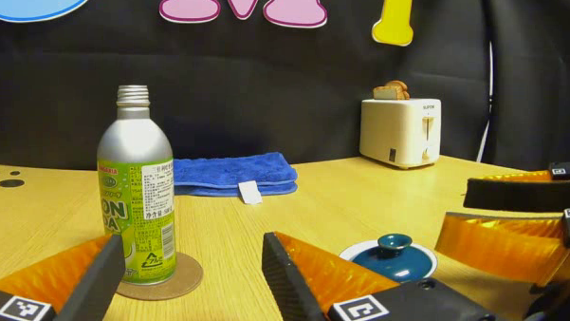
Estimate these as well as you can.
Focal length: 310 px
more distant: the round coaster seen at x=169, y=289 or the surface at x=356, y=36 = The surface at x=356, y=36
more distant: the surface at x=90, y=297 or the surface at x=102, y=108 = The surface at x=102, y=108
more distant: the surface at x=353, y=241 or the surface at x=381, y=189 = The surface at x=381, y=189
more distant: the surface at x=155, y=283 or the surface at x=15, y=108 = The surface at x=15, y=108
the surface at x=15, y=108 to the round coaster seen at x=169, y=289 straight line = 47 cm
distance from the surface at x=155, y=283 to the surface at x=90, y=297 = 16 cm
